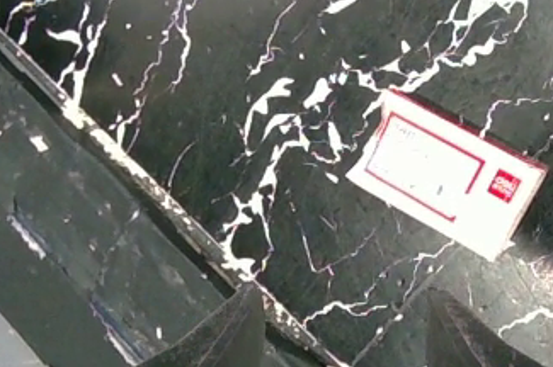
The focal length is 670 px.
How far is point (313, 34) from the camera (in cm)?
28.0
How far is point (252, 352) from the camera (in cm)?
13.2
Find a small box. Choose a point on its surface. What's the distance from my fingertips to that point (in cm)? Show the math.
Where the fingertips would meet: at (343, 306), depth ~ 14.9 cm
Small box: at (429, 167), depth ~ 25.5 cm
Forward = object depth - fingertip depth = 25.5 - 14.9 = 10.6 cm
Right of the fingertips ~ 3.2 cm
Down from the fingertips ~ -3.9 cm
Total distance = sqrt(forward**2 + right**2 + down**2) = sqrt(10.6**2 + 3.2**2 + (-3.9)**2) = 11.7 cm
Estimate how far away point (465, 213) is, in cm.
25.1
